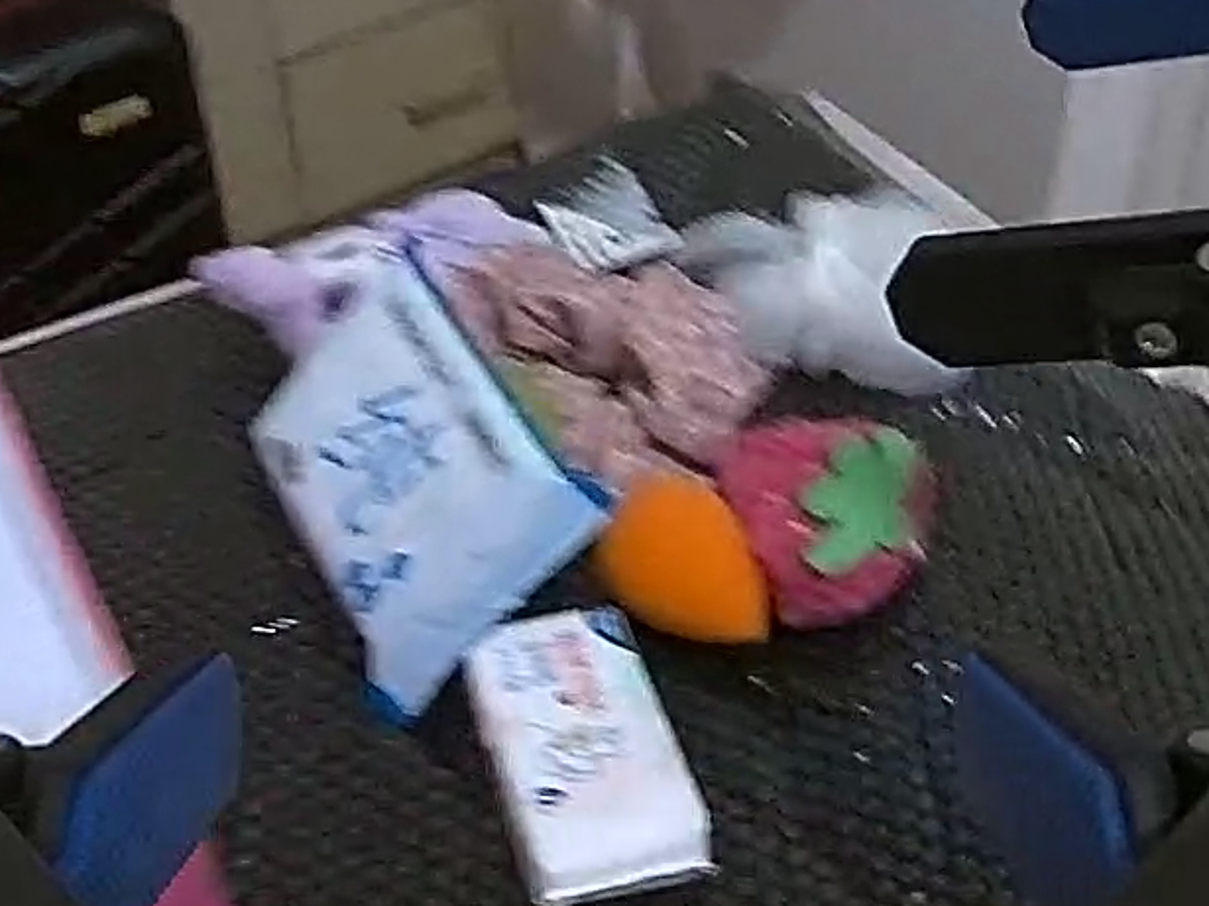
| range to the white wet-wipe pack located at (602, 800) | 338 mm. |
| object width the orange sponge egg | 39 mm. |
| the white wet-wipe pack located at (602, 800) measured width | 44 mm. |
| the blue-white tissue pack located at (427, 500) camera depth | 391 mm. |
